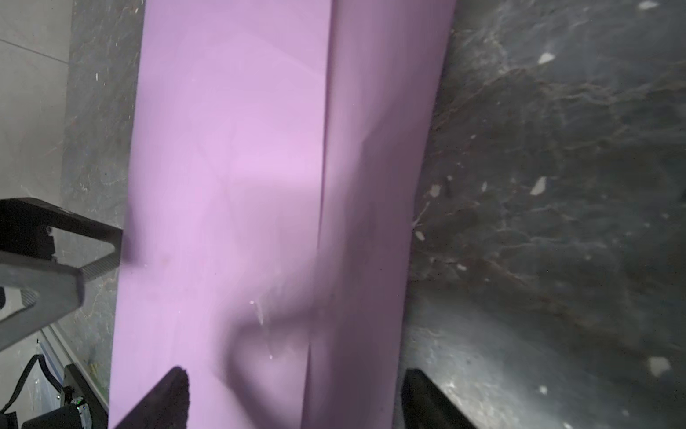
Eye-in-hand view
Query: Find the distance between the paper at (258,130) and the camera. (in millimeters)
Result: about 90 millimeters
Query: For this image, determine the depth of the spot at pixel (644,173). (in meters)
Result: about 0.113 meters
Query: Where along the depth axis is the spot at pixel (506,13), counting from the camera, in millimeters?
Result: about 131 millimeters
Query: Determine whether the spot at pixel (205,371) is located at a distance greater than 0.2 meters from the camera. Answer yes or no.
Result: no
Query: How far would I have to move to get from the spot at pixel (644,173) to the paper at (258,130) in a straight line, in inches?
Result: about 5.0 inches
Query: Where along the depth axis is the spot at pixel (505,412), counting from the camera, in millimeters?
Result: about 129 millimeters
